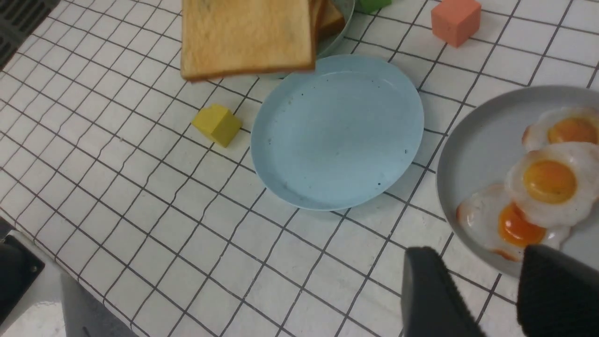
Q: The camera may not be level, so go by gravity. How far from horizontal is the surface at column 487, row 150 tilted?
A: Approx. 2°
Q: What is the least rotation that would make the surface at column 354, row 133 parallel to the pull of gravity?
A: Approx. 90°
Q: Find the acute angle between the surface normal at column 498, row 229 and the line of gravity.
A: Approx. 12°
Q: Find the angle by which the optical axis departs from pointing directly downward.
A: Approx. 33°
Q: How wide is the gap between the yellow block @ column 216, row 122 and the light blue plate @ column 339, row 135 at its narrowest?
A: Approx. 1.1 in
